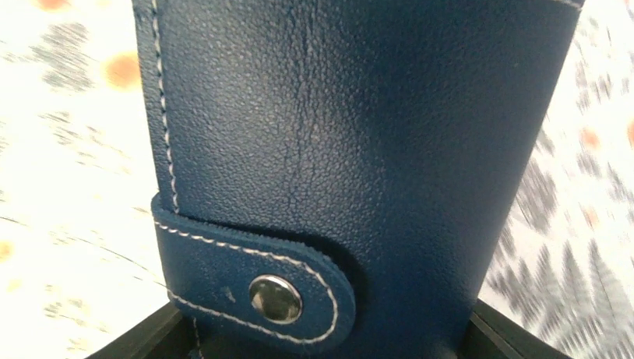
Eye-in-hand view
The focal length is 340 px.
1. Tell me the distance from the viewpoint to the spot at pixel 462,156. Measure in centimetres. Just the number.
5.2
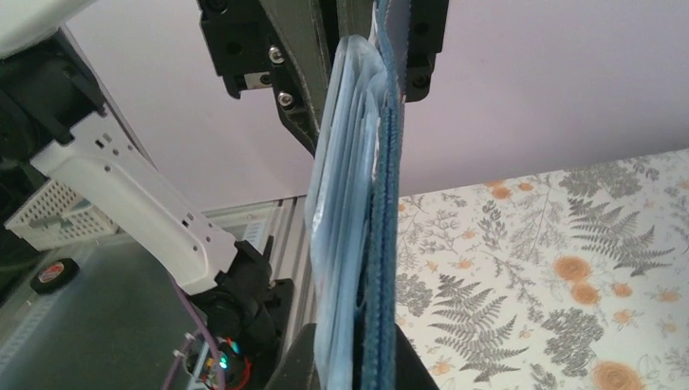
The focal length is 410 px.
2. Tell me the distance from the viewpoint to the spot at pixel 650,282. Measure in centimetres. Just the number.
46.1
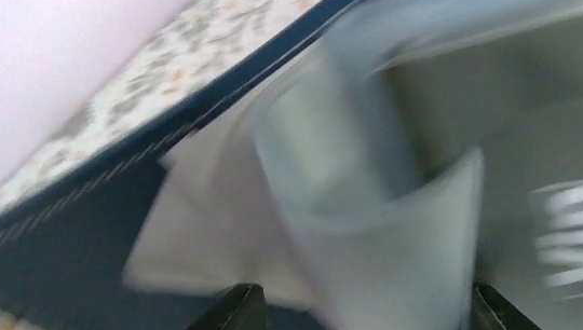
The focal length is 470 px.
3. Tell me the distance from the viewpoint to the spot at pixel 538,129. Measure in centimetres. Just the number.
6.4
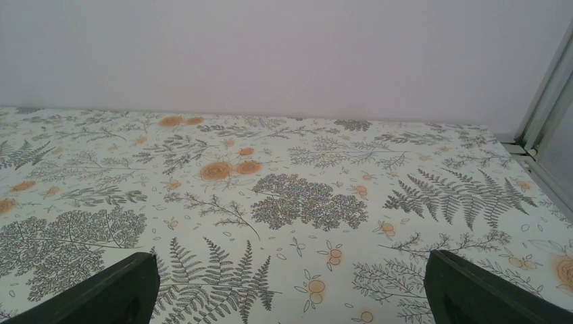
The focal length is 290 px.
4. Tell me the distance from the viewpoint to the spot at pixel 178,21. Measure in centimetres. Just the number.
42.9
